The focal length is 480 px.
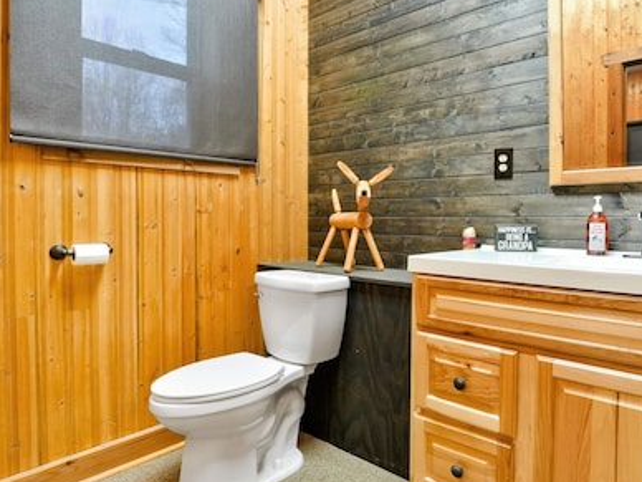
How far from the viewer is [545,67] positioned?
167cm

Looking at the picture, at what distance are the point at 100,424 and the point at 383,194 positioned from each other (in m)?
1.49

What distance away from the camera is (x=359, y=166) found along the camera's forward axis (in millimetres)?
2343

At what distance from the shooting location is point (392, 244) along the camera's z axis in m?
2.21

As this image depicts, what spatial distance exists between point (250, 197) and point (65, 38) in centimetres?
98

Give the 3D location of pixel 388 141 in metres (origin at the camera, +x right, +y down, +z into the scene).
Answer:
(0.32, -0.47, 2.21)

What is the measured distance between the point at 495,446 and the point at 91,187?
166 centimetres

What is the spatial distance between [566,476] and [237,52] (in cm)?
209

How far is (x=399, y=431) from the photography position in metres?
1.84

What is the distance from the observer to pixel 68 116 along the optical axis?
5.83 feet

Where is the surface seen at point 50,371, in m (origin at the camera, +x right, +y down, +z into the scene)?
(-0.96, 0.46, 1.84)

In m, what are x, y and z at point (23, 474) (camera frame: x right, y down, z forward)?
(-1.01, 0.80, 1.79)

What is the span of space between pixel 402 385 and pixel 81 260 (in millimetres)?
1256

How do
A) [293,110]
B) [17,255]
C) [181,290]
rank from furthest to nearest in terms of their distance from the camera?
[293,110]
[181,290]
[17,255]

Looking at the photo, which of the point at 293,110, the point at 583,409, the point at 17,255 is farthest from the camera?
the point at 293,110

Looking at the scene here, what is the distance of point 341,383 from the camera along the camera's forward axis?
2.04 meters

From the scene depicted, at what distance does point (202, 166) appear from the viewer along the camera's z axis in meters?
2.19

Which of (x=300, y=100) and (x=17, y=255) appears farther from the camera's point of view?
(x=300, y=100)

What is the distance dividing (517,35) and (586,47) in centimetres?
27

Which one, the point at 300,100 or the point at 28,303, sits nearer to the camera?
the point at 28,303

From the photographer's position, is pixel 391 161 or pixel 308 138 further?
pixel 308 138

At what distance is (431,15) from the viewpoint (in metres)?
2.01

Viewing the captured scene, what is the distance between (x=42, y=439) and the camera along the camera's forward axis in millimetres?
1829
